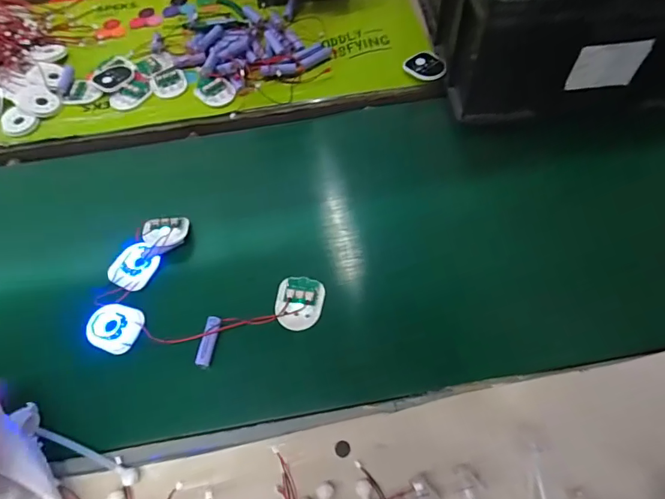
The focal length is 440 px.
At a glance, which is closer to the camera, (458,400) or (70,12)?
(458,400)

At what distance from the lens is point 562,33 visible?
49.3 centimetres

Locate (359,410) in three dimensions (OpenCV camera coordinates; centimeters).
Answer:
(2.5, 15.1, 40.9)

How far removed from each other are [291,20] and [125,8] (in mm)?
307

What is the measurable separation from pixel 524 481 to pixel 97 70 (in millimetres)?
754

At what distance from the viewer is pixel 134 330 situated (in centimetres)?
46.3

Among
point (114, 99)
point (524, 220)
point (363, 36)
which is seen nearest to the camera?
point (114, 99)

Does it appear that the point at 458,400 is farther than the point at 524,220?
No

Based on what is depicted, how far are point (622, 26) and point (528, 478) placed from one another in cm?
47.8

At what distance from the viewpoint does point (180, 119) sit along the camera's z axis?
61.6 centimetres

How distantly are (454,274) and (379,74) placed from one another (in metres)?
0.394

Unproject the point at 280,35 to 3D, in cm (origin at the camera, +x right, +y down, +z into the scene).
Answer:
(-8.2, -33.7, 68.4)

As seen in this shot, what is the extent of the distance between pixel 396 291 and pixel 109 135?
57.7cm

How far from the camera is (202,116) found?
0.612 m

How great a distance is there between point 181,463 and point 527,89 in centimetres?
57.6

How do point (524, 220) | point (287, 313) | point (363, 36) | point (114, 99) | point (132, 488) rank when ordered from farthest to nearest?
point (524, 220)
point (363, 36)
point (114, 99)
point (287, 313)
point (132, 488)

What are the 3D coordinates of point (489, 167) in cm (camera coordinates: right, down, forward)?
(25.9, -13.6, 72.0)

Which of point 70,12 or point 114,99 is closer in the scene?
point 114,99

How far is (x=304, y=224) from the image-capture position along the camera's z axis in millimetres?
845

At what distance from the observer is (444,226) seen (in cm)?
80.8

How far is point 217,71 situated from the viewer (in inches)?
24.85

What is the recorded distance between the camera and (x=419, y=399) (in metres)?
0.412

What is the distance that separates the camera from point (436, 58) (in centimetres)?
63.1
